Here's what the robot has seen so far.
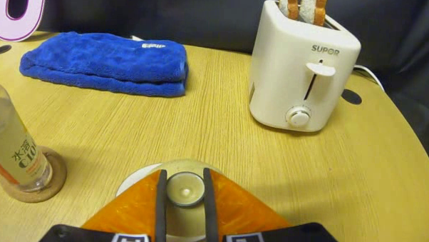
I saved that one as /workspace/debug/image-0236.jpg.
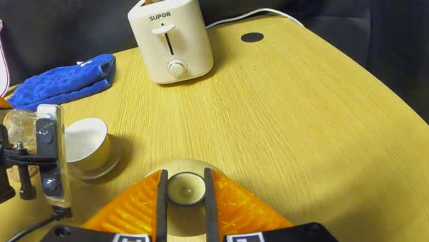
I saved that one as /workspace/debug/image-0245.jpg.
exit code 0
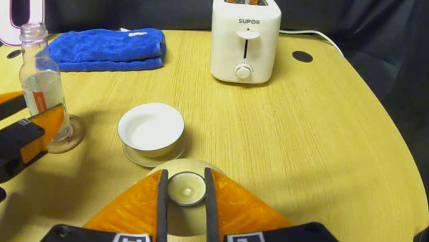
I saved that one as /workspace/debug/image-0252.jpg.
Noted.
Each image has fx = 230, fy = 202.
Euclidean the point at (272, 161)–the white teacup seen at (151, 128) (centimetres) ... 17.7
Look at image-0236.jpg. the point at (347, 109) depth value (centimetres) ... 38.9
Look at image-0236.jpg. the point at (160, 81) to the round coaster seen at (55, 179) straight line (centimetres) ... 23.8
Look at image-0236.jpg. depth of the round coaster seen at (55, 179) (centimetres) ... 20.9
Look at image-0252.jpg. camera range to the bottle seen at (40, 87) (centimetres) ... 21.9
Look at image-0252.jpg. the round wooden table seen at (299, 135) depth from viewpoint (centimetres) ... 35.2
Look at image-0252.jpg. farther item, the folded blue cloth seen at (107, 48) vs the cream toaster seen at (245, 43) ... folded blue cloth
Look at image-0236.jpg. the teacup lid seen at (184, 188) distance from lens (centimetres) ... 13.7
